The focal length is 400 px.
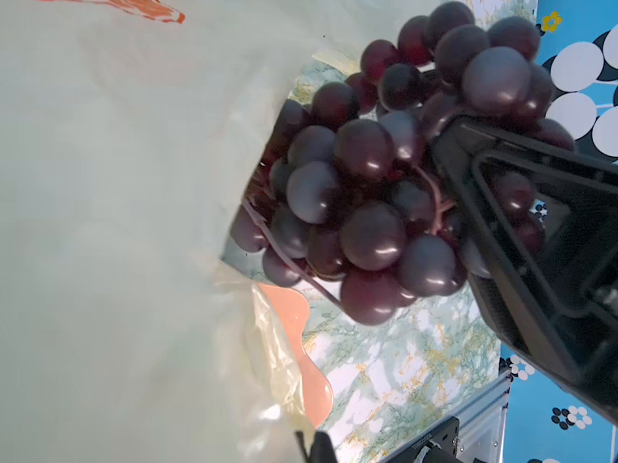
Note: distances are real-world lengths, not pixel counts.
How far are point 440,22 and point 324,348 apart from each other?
0.344m

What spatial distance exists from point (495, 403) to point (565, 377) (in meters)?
0.759

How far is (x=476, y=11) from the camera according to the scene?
21.24 inches

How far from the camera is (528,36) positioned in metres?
0.131

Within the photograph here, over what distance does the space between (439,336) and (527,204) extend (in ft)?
1.671

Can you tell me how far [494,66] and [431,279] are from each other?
0.061m

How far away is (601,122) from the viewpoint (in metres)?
0.666

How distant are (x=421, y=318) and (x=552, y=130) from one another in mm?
451

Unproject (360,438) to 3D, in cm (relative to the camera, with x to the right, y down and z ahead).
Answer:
(6.5, 23.9, 49.5)

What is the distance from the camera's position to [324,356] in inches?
16.82

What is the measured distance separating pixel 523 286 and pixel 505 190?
0.092 ft

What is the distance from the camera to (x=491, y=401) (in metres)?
0.756

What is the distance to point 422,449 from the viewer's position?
580 mm

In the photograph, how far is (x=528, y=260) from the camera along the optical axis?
120mm

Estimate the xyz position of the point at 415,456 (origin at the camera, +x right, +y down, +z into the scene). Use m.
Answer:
(0.154, 0.301, 0.573)

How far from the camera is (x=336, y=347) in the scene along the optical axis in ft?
1.439

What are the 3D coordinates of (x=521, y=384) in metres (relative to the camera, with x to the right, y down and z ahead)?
(0.418, 0.281, 0.787)

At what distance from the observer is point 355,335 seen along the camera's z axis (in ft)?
1.503
